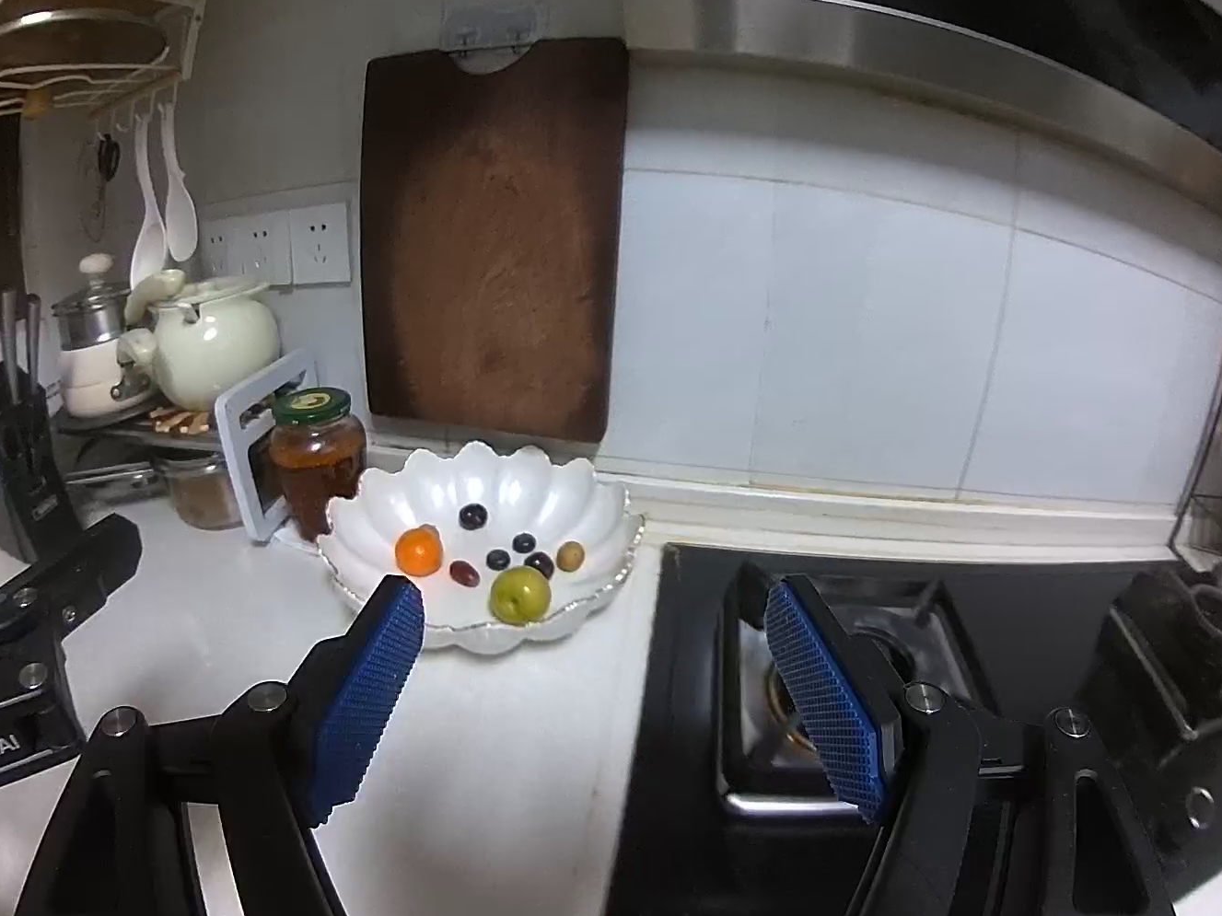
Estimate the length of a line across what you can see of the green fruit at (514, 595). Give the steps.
Real size ~ 4.7 cm
Edges: (490, 595), (550, 595)
Size in pixels = 550 - 490 = 60 px
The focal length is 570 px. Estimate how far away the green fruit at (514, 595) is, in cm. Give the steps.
Distance from the camera = focal length * real size / size in pixels = 570 * 4.7 / 60 = 44.6 cm
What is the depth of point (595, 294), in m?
0.51
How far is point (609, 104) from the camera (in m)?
0.45
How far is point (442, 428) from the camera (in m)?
0.64
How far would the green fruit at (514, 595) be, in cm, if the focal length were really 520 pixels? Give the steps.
Distance from the camera = focal length * real size / size in pixels = 520 * 4.7 / 60 = 40.7 cm
